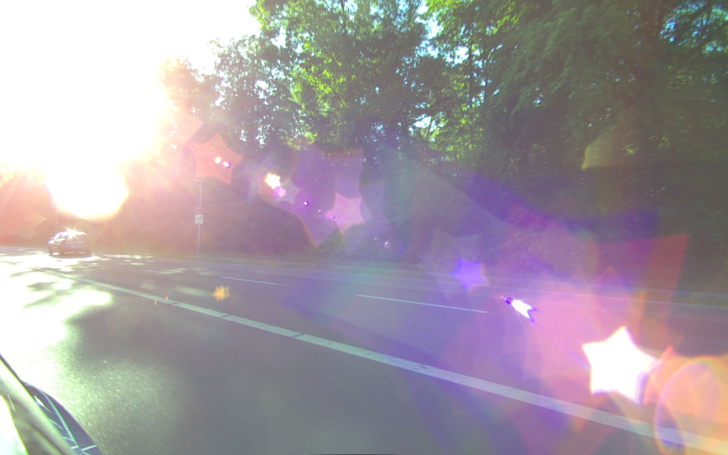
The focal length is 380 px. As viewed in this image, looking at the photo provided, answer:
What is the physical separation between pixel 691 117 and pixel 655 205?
2.97 m

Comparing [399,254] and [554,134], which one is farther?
[399,254]

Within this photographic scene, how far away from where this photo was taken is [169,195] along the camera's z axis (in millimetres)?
37007

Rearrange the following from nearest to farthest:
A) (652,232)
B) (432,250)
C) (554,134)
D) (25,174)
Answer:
(554,134)
(652,232)
(432,250)
(25,174)

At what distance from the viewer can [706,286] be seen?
10127 millimetres

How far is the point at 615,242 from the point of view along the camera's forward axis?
12.6 m

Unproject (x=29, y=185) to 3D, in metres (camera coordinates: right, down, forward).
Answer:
(-56.06, -6.74, 64.40)

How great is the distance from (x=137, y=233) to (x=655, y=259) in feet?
146

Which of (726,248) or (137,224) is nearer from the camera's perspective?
(726,248)

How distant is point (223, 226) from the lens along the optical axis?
30.7 metres

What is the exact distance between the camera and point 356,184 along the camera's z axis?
2969 centimetres

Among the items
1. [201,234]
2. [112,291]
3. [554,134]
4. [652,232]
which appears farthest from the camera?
[201,234]

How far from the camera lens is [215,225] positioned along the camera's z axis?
3332 centimetres

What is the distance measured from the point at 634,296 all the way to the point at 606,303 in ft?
4.64

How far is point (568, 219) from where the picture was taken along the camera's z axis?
13.2m

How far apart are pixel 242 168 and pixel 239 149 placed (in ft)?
12.3

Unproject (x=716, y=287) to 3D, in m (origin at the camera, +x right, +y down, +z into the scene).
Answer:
(9.50, 1.57, 10.05)

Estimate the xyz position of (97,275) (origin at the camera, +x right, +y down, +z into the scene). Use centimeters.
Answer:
(-962, 175, 1394)

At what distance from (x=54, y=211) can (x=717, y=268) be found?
7354 centimetres

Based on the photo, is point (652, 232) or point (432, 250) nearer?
point (652, 232)

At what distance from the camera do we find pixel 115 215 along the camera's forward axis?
44.6 meters

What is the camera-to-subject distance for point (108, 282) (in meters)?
11.6

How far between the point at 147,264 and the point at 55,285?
7911mm
